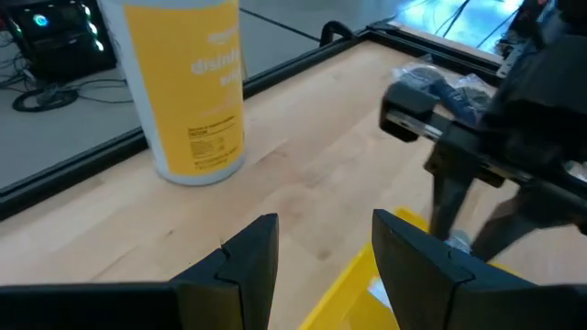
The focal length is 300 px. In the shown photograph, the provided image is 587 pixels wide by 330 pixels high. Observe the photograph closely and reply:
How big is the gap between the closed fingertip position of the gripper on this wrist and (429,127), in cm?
12.7

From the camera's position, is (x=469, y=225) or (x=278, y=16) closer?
(x=469, y=225)

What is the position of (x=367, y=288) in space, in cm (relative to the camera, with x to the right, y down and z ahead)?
(6.4, 10.7, 26.4)

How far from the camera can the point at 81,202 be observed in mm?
306

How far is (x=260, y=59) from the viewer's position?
259.8cm

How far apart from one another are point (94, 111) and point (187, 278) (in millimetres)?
2284

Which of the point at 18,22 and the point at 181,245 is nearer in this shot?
the point at 181,245

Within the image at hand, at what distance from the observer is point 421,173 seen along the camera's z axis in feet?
1.260

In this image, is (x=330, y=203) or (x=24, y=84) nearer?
(x=330, y=203)

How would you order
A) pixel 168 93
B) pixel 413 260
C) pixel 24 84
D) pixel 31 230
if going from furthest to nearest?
pixel 24 84 > pixel 31 230 > pixel 168 93 > pixel 413 260

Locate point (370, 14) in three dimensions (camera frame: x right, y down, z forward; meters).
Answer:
(0.941, -1.959, 3.746)

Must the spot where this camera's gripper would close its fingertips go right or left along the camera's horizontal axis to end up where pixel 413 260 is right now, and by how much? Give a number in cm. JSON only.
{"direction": "right", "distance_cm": 2.0}

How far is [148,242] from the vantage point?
0.281 m

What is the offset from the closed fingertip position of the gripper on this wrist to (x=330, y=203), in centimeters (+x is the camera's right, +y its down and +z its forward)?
(2.9, 2.1, 22.4)

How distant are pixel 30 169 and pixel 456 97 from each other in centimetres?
193.9

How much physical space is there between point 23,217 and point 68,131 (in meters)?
1.846

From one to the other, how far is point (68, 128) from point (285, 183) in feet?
6.483

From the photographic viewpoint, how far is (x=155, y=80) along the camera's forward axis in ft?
0.801

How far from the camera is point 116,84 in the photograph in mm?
2154

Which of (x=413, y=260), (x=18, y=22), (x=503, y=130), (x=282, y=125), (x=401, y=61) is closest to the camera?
(x=413, y=260)

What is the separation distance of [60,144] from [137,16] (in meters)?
1.900

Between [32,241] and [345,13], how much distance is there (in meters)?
4.062

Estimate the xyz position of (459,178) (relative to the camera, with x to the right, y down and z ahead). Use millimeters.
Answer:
(105, 6, 189)

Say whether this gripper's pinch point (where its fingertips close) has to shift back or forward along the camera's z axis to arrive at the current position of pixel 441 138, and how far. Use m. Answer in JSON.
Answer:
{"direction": "forward", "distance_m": 0.079}

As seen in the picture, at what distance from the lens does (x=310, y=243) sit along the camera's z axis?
29.5 cm

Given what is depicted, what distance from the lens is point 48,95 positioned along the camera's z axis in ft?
6.486

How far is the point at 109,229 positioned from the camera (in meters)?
0.287
